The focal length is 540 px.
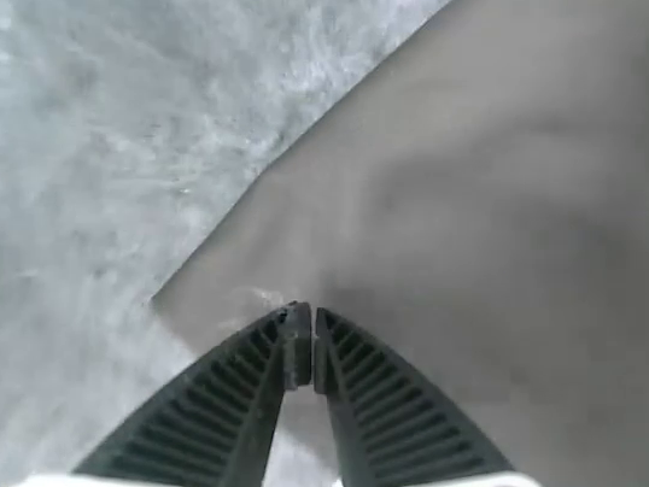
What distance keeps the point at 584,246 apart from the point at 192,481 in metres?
0.13

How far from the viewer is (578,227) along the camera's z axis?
156 mm

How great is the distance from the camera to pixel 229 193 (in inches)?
6.04

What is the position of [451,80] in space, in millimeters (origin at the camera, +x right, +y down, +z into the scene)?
(34, -44, 144)

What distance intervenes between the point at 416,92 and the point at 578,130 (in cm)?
4.7

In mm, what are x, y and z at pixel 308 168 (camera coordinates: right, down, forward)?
(-5, -21, 151)

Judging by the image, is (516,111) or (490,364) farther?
(490,364)

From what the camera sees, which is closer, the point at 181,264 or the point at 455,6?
the point at 455,6

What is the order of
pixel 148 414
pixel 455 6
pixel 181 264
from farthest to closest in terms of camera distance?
pixel 181 264 > pixel 455 6 > pixel 148 414

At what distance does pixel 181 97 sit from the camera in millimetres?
145

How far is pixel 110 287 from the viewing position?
162 mm

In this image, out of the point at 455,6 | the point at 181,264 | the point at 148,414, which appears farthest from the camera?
the point at 181,264

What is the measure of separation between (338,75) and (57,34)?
0.237 ft

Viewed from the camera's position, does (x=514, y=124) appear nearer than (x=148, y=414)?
No

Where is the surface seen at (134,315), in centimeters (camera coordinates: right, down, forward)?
(-5.6, 2.1, 16.4)

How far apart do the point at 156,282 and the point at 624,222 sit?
0.451 ft

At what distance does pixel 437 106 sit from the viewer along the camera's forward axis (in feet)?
0.48

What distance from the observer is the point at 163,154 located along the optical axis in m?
0.15

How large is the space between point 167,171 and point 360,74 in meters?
0.06

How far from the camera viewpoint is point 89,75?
14.4 cm

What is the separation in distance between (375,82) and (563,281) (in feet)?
0.27

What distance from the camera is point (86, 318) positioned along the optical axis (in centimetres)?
16.5

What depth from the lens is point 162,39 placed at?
5.55 inches
